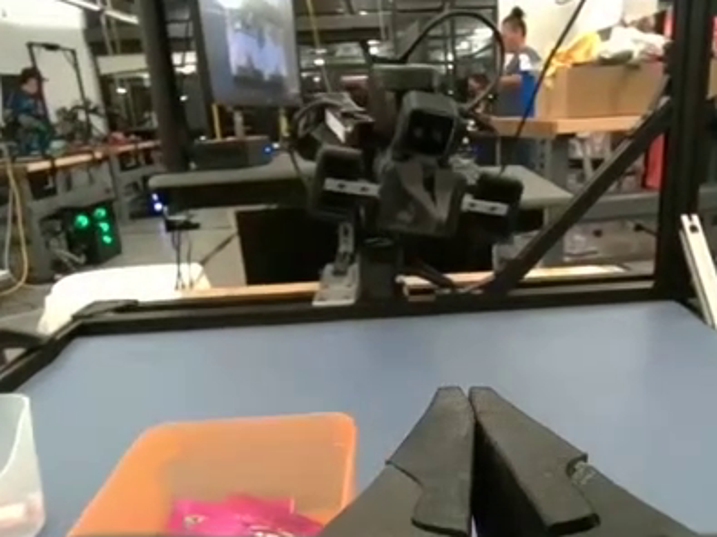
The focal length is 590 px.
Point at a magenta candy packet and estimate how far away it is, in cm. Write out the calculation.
Pixel: (238, 517)
Edges: (169, 516), (304, 516)
Span in pixels = 304 - 169 = 135 px
Real span ≈ 8.1 cm
Depth = focal length * real span / span in pixels = 590 * 8.1 / 135 = 35.4 cm
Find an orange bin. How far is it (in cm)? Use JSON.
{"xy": [262, 456], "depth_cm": 36.3}
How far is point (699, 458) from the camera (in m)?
0.407
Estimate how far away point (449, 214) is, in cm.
51.3
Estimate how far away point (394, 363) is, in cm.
58.9
